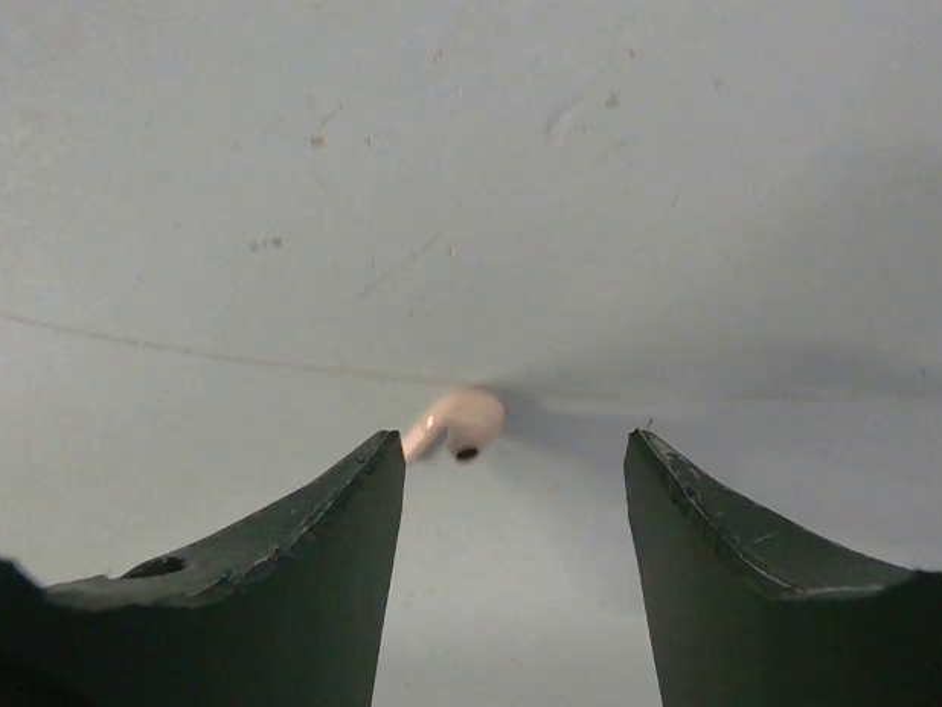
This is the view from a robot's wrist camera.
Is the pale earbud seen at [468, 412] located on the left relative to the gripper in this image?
Yes.
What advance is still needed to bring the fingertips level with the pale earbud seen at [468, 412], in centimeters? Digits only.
1.6
